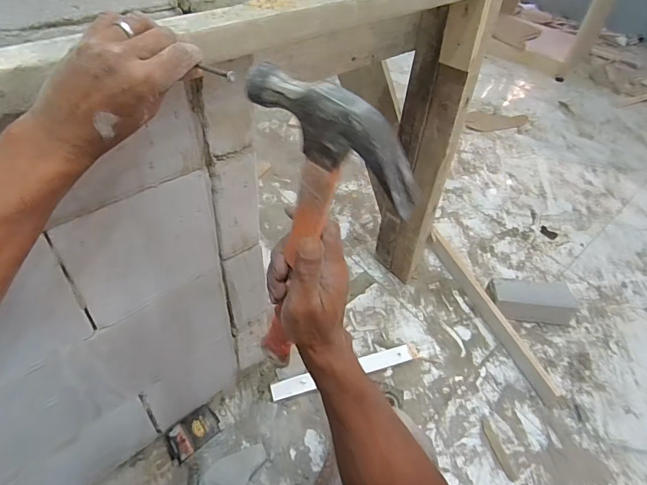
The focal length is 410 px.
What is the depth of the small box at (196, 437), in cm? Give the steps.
Edge pixels: (168, 453), (215, 413)
Real size ≈ 12.5 cm
Size in pixels = √((215 - 168)² + (453 - 413)²) = 62 px
Depth = focal length · real size / size in pixels = 410 · 12.5 / 62 = 82.7 cm
